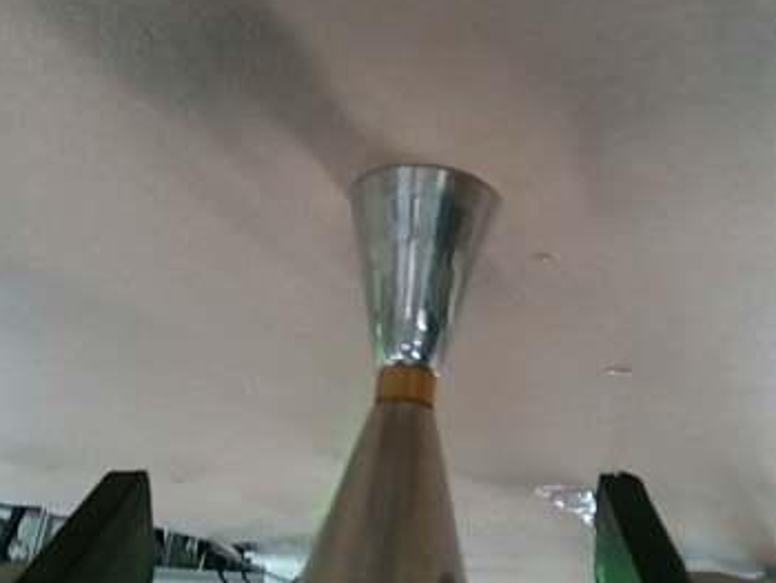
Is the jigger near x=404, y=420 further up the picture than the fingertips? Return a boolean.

true

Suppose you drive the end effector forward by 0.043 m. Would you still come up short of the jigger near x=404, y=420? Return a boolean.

false

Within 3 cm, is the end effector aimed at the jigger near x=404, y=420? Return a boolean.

true

